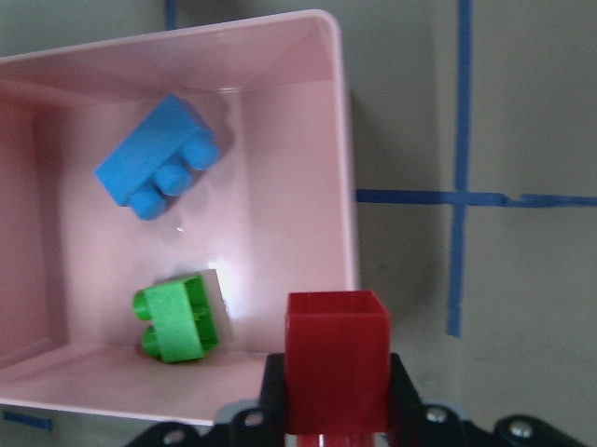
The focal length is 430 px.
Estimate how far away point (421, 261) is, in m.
0.331
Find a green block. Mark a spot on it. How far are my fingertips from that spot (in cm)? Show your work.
Where the fingertips would meet: pixel (332, 379), depth ≈ 16.0 cm
Green block: pixel (183, 334), depth ≈ 34.4 cm
Ahead = object depth - fingertip depth = 34.4 - 16.0 = 18.4 cm
Right of the fingertips ≈ -10.5 cm
Down from the fingertips ≈ 3.1 cm
Total distance = √(ahead² + right² + down²) = √(18.4² + (-10.5)² + 3.1²) = 21.4 cm
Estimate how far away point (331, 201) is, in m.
0.343
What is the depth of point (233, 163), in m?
0.361
